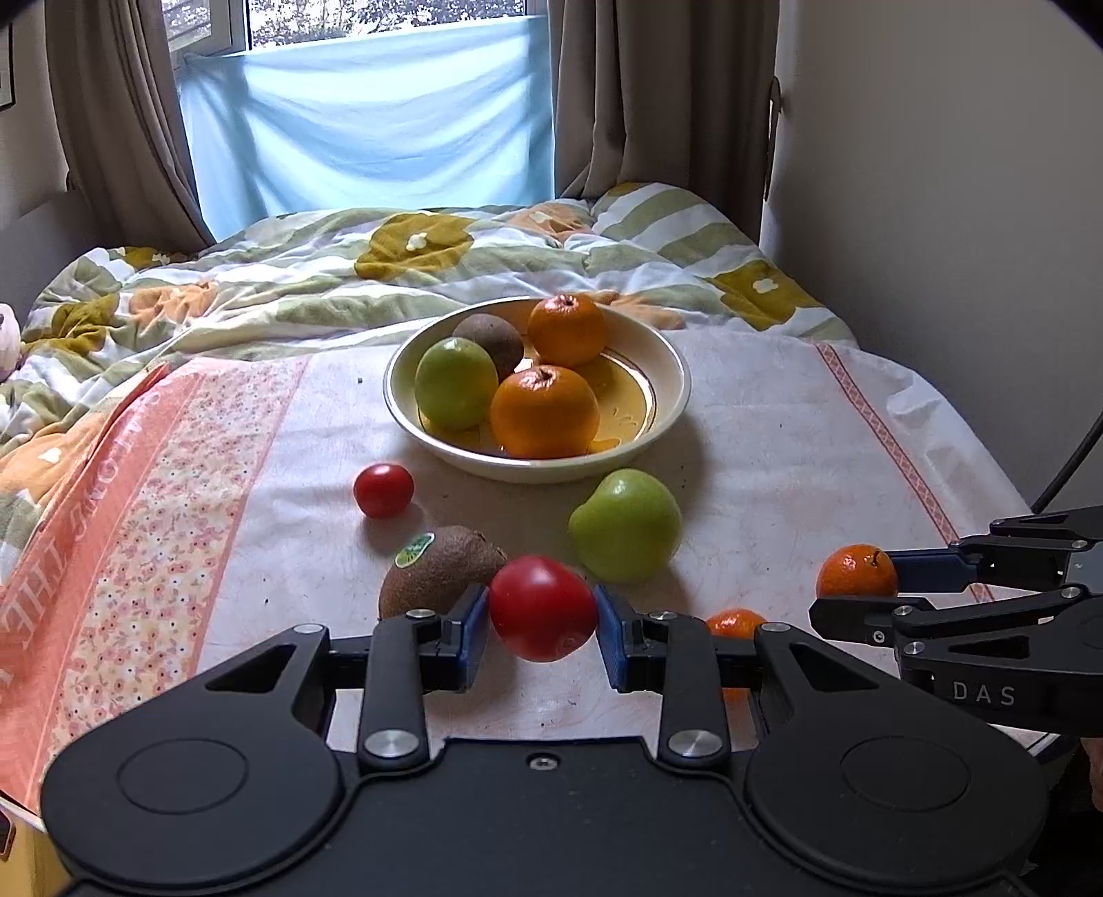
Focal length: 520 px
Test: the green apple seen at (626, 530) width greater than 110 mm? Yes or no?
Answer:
no
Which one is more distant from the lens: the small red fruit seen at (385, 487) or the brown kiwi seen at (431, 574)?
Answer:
the small red fruit
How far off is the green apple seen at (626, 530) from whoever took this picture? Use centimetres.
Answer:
approx. 22.9 cm
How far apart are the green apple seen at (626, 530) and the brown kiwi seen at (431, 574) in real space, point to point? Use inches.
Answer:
approx. 3.5 in
